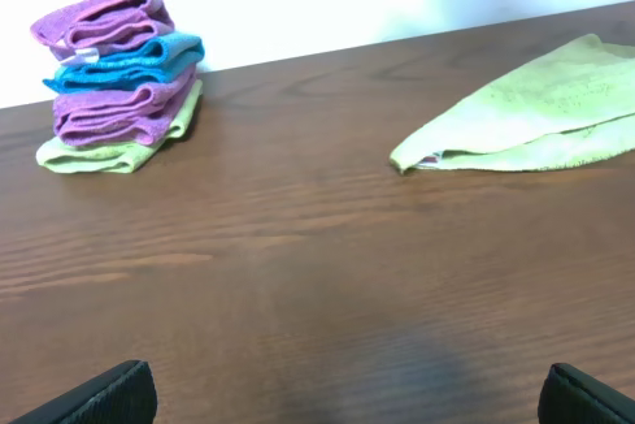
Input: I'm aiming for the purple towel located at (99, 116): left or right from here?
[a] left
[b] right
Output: [a]
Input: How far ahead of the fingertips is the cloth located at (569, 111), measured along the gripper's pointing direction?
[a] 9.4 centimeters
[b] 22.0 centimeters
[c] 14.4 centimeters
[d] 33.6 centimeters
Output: [d]
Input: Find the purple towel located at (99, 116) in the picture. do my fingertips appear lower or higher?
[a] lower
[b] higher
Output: [a]
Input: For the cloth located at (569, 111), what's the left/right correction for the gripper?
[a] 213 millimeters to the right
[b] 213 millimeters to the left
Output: [a]
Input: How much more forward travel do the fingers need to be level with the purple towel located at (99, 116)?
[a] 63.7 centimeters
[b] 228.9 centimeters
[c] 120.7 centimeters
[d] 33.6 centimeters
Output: [d]
